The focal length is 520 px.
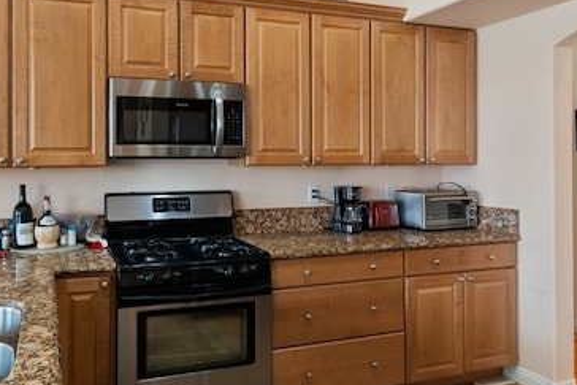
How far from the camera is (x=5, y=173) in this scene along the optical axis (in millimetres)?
2686

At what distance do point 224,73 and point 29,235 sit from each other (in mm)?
1345

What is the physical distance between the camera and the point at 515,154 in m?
3.40

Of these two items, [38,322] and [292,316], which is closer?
[38,322]

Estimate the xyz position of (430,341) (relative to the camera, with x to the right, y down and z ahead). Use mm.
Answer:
(800, 841, 3186)

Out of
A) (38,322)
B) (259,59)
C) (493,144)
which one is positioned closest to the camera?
(38,322)

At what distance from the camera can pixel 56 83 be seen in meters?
2.46

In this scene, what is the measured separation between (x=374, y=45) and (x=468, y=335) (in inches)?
72.1

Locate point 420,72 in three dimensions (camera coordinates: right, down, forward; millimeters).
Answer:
(854, -792, 3427)

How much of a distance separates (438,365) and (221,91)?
202 cm

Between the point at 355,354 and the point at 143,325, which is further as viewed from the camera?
the point at 355,354

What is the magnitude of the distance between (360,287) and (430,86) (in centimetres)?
142

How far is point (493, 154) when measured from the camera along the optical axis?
3550mm

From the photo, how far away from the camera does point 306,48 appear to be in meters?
3.05

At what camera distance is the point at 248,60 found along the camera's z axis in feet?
9.52

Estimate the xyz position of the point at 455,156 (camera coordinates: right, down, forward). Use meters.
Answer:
(1.10, -0.25, 3.58)

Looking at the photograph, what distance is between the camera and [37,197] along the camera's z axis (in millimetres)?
2760

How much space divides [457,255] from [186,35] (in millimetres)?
2017

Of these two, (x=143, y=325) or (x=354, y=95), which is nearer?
(x=143, y=325)

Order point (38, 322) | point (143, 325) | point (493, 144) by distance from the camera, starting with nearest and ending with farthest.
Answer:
point (38, 322), point (143, 325), point (493, 144)

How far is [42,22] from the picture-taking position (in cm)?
240

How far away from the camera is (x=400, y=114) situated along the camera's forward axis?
11.1ft

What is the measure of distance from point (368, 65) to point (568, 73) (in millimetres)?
1149
